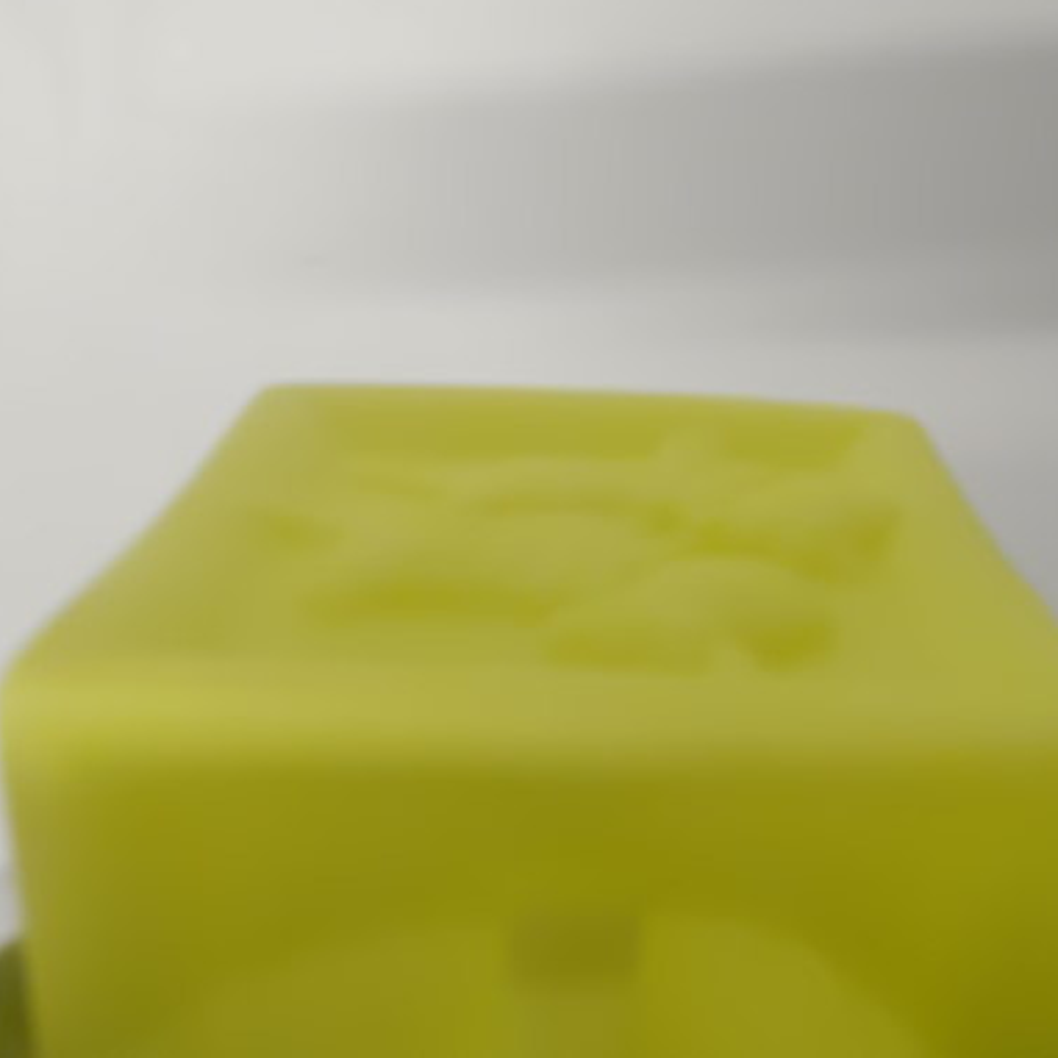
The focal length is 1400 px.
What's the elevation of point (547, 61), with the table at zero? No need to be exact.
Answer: 0 in
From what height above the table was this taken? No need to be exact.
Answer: 12 in
